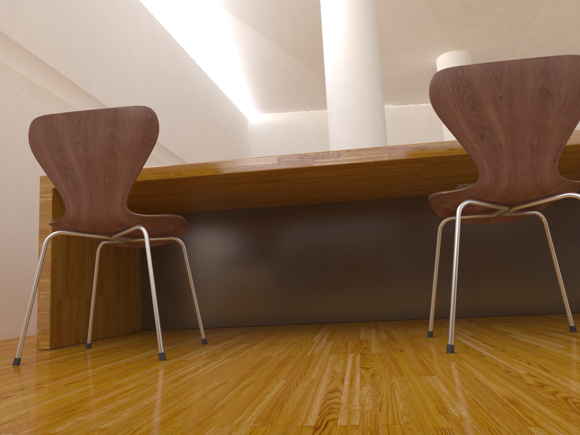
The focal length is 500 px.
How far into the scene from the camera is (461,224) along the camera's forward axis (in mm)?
2269

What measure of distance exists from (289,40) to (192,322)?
4.36 metres

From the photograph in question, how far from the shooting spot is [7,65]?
278cm

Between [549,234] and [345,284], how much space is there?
101cm

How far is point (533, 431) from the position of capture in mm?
541

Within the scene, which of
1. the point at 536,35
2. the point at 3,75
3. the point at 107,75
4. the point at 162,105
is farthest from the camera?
the point at 536,35

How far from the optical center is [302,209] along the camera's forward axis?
7.81ft

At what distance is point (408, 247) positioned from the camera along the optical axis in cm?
229

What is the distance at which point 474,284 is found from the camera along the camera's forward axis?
2.23 m

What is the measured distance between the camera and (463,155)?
1604 mm

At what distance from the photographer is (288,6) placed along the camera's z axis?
5193 mm

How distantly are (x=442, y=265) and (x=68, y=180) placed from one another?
1.59m

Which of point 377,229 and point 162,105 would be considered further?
point 162,105

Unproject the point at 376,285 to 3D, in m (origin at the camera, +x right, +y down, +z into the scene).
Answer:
(0.39, 0.31, 2.29)

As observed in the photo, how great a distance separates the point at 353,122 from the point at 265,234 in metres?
1.51

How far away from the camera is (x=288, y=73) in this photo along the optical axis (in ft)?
22.2

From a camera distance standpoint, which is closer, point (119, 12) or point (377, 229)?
point (377, 229)

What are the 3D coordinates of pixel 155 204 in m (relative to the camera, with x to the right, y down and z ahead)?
(-0.59, -0.06, 2.20)

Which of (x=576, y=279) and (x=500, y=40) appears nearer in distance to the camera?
(x=576, y=279)

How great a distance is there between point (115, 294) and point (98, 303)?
143 millimetres

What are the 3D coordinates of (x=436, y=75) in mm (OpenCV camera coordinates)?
(367, -354, 1254)

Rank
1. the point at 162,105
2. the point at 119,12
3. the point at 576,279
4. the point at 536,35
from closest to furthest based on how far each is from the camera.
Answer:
the point at 576,279
the point at 119,12
the point at 162,105
the point at 536,35

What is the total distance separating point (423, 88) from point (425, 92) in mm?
163
